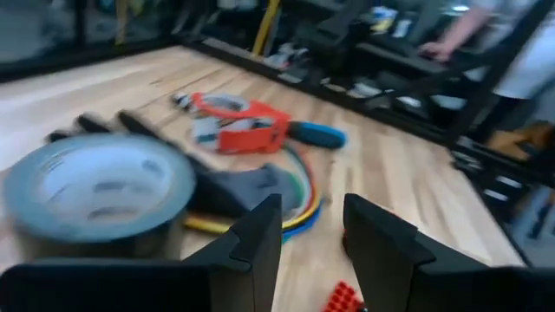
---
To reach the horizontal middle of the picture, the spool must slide right.
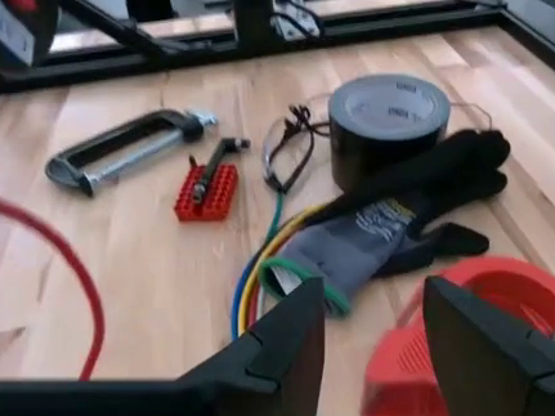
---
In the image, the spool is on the right.
